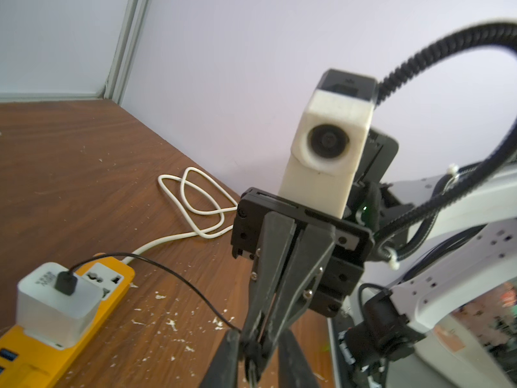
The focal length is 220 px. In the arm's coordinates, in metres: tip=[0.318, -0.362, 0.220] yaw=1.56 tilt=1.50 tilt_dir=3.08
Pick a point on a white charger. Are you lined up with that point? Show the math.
White charger: at (52, 302)
Spot straight below the gripper: (250, 340)
Error right in the picture ≈ -0.106 m
Error up in the picture ≈ 0.050 m
Picture right, in the arm's axes = (cos(yaw), sin(yaw)) = (cos(1.56), sin(1.56)) = (0.011, 1.000)
Picture up, in the arm's axes = (-sin(yaw), cos(yaw)) = (-1.000, 0.011)
Move = error right · picture right + error up · picture up = -0.106 · (0.011, 1.000) + 0.050 · (-1.000, 0.011) = (-0.051, -0.105) m
Goal = tip + move = (0.318, -0.362) + (-0.051, -0.105) = (0.267, -0.467) m
Distance to move = √((-0.051)² + (-0.105)²) = 0.117 m
Lined up (within 0.02 m)? 0.117 ≥ 0.02, so no
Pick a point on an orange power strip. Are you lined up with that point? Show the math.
Orange power strip: at (28, 353)
Spot straight below the gripper: (250, 340)
Error right in the picture ≈ -0.109 m
Error up in the picture ≈ 0.037 m (measured parallel to the ground, though from here the point appears below the landing spot)
Picture right, in the arm's axes = (cos(yaw), sin(yaw)) = (cos(1.56), sin(1.56)) = (0.011, 1.000)
Picture up, in the arm's axes = (-sin(yaw), cos(yaw)) = (-1.000, 0.011)
Move = error right · picture right + error up · picture up = -0.109 · (0.011, 1.000) + 0.037 · (-1.000, 0.011) = (-0.038, -0.109) m
Goal = tip + move = (0.318, -0.362) + (-0.038, -0.109) = (0.280, -0.471) m
Distance to move = √((-0.038)² + (-0.109)²) = 0.115 m
Lined up (within 0.02 m)? 0.115 ≥ 0.02, so no
